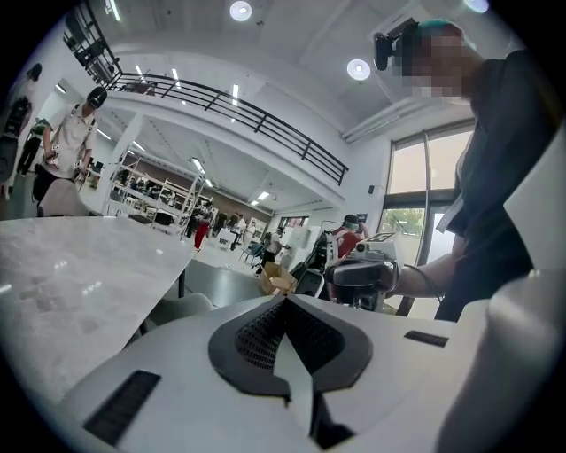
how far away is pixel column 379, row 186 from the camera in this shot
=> 8.0 ft
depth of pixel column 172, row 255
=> 1.9 ft
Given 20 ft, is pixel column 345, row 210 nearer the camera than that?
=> yes
